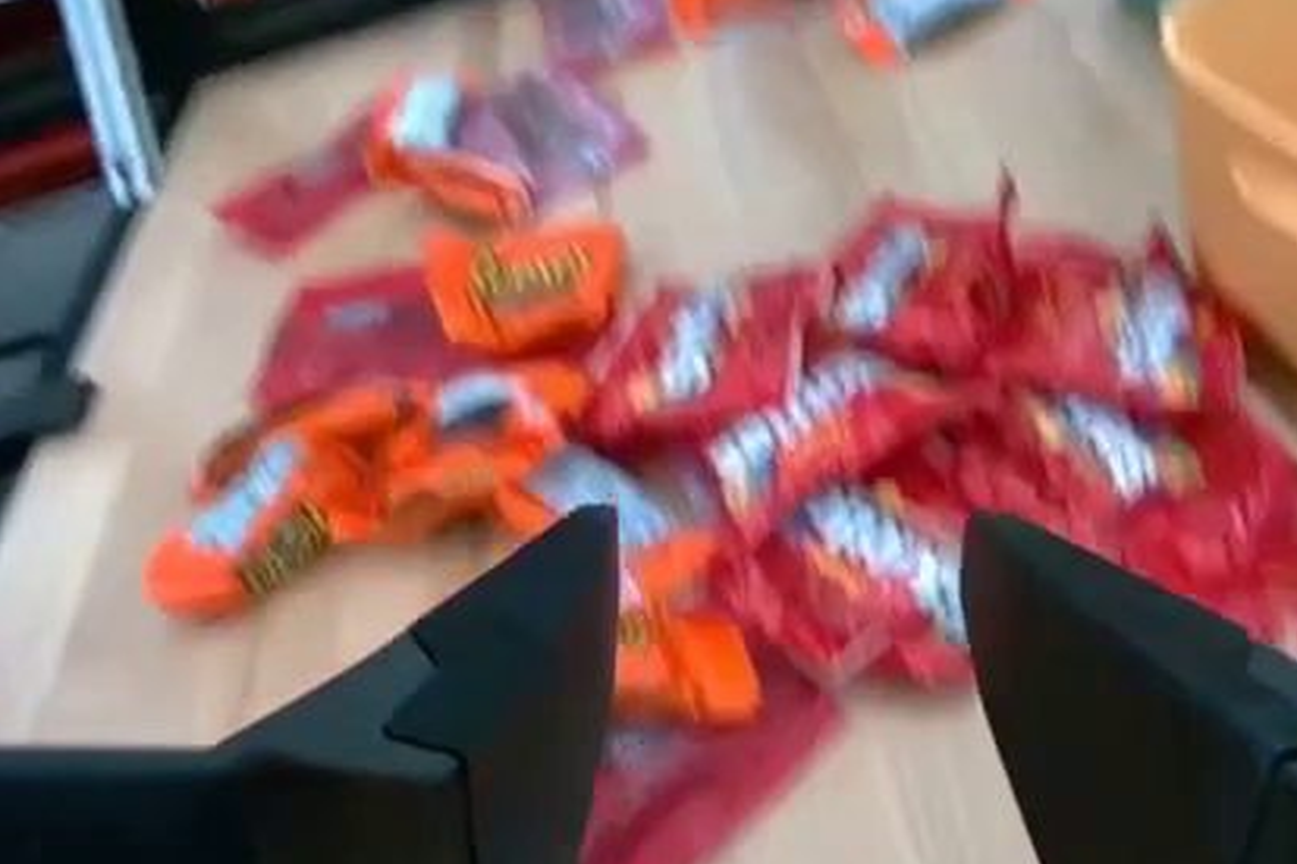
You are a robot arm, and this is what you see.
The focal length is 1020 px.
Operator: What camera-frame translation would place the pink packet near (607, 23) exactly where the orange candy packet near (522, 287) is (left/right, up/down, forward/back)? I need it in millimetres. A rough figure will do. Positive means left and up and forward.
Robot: (15, -142, -155)
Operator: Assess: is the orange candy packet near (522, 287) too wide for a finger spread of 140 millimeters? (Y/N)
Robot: N
